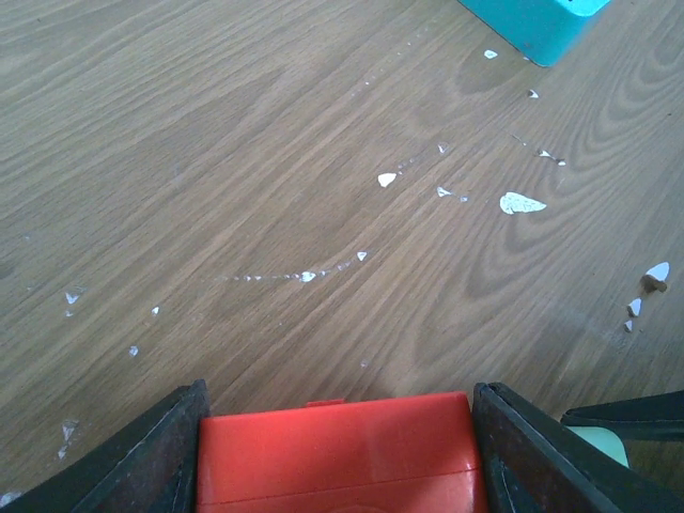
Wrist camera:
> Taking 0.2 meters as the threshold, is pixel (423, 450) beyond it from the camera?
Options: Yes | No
No
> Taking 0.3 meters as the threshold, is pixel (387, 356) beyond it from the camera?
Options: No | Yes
No
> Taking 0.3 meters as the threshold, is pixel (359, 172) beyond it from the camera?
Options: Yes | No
No
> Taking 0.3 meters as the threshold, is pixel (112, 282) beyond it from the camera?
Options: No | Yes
No
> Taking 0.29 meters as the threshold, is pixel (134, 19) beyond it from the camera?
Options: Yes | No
No
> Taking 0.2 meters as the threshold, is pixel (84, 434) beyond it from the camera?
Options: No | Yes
No
